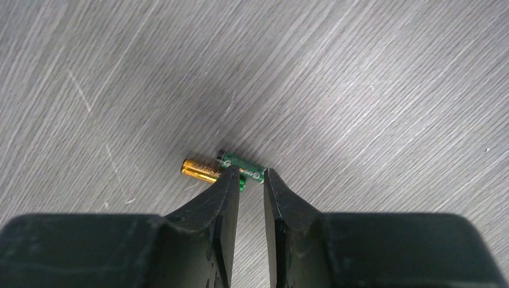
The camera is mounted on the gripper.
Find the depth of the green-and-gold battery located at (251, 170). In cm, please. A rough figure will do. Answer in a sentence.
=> The green-and-gold battery located at (251, 170) has a depth from the camera of 17 cm.
